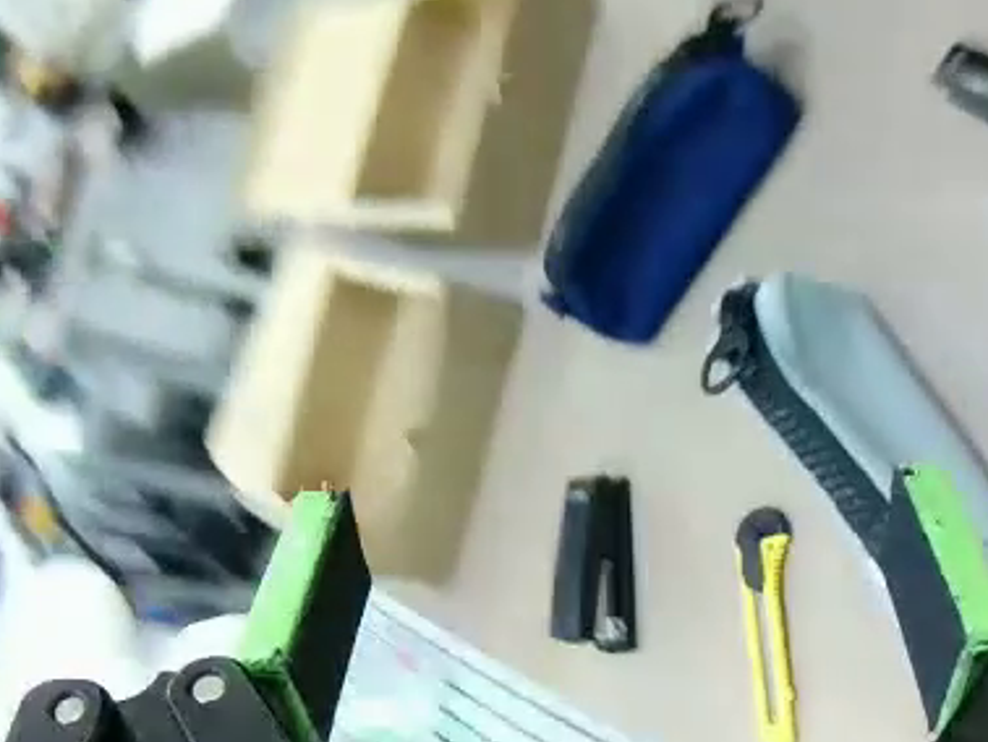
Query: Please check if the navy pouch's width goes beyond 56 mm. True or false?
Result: True.
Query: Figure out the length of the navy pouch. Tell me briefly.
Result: The overall length of the navy pouch works out to 204 mm.
